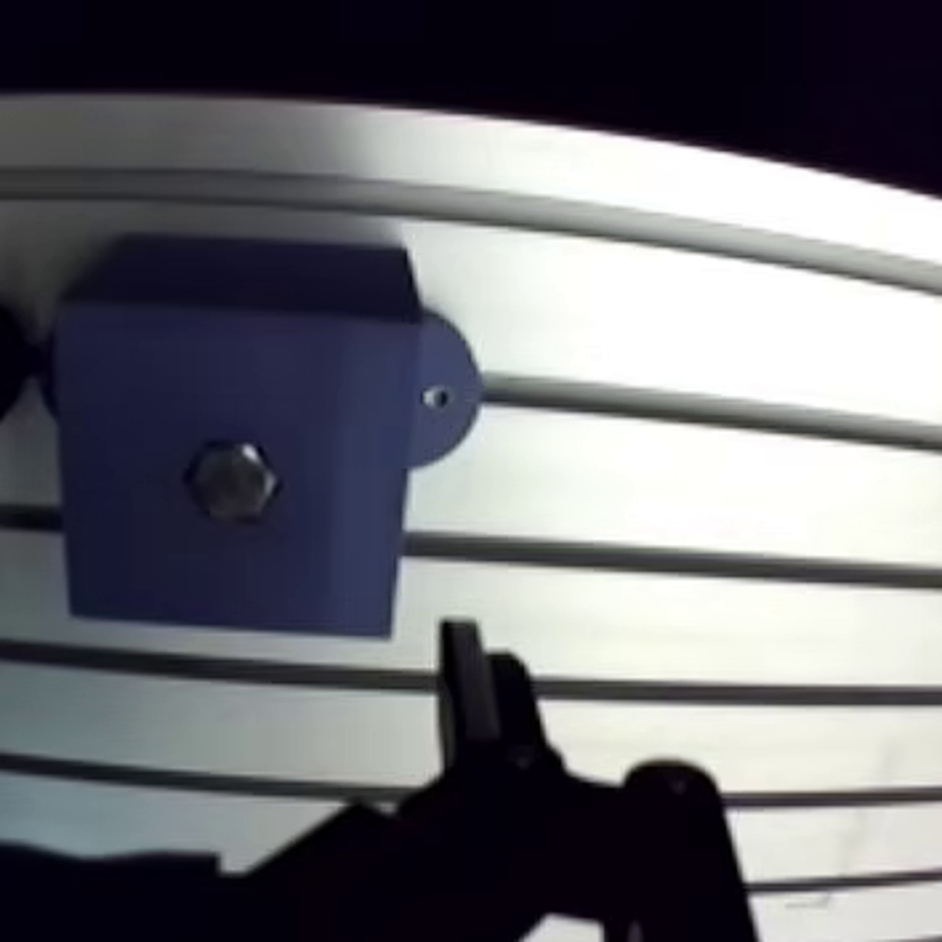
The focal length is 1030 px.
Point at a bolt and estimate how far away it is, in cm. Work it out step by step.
Pixel: (235, 485)
Endpoints: (187, 482), (278, 482)
Size in the image = 278 - 187 = 91 px
Real size ≈ 1.9 cm
Distance = focal length · real size / size in the image = 1030 · 1.9 / 91 = 21.5 cm
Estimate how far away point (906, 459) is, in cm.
28.7
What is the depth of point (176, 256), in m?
0.233
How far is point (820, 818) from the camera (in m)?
0.360
